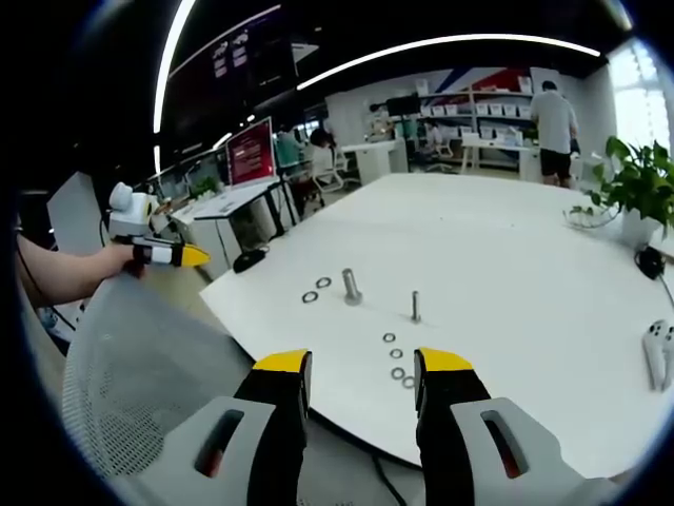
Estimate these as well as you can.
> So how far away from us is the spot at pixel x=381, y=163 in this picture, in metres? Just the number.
3.41
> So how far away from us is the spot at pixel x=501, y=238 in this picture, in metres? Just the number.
0.47
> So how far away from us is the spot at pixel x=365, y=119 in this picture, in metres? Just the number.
4.87
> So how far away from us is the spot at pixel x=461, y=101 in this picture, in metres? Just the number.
3.68
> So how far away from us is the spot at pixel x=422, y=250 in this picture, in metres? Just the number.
0.50
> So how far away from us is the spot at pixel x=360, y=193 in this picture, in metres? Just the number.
1.00
